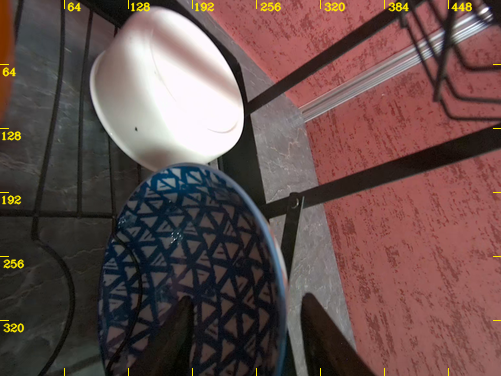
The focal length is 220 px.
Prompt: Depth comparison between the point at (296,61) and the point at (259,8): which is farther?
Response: The point at (296,61).

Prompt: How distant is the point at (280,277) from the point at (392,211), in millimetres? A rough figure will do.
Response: About 542 mm.

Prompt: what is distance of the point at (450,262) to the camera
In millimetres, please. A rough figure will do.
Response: About 445 mm.

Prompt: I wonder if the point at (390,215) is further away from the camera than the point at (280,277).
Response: Yes.

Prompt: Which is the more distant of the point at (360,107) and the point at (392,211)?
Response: The point at (360,107).

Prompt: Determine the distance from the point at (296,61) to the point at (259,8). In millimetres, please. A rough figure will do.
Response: About 151 mm.

